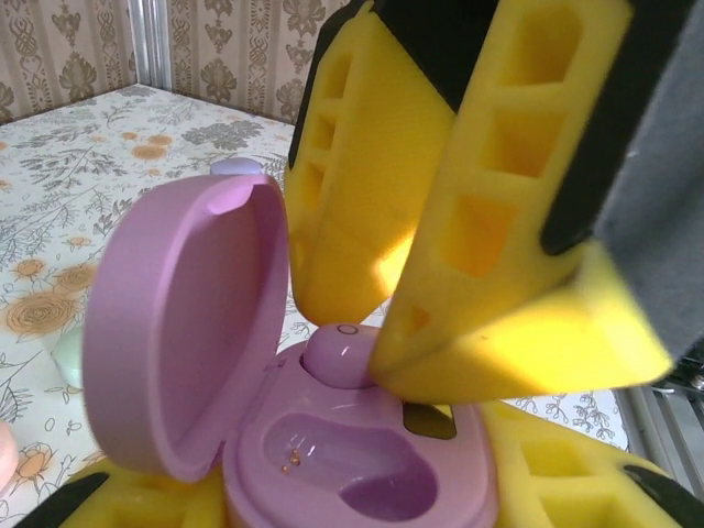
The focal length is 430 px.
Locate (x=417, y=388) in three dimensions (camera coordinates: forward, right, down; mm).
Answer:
(62, 9, 18)

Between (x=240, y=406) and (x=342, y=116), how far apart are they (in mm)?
60

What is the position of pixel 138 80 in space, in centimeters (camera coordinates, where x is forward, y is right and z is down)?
(73.4, -37.7, -31.8)

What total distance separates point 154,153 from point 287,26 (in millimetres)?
304

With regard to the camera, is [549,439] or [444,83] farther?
[444,83]

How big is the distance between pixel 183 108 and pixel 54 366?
19.78 inches

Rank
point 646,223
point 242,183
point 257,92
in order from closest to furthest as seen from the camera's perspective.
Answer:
point 646,223 < point 242,183 < point 257,92

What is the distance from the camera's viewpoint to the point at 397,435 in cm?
6.4

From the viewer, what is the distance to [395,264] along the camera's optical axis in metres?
0.101

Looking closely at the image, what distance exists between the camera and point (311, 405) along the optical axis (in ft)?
0.228

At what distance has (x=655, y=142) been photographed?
0.036 metres

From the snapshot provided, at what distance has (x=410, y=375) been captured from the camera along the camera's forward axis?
6.0cm

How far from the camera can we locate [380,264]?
99mm

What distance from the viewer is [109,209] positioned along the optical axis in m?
0.419

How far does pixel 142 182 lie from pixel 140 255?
0.483 m

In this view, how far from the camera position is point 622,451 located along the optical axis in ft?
0.216

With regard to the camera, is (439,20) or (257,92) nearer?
(439,20)

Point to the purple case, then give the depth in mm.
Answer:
[362, 485], 61 mm
